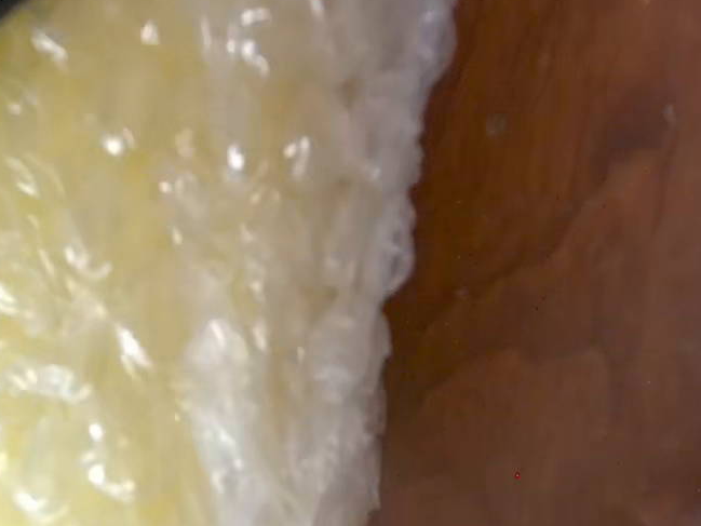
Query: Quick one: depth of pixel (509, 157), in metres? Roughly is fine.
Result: 0.09
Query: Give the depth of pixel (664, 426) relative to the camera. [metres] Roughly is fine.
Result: 0.09
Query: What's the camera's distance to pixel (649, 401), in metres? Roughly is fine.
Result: 0.09
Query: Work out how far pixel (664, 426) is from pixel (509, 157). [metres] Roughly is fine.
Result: 0.03
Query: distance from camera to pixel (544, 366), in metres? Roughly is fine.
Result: 0.10
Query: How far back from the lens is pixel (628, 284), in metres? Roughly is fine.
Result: 0.09
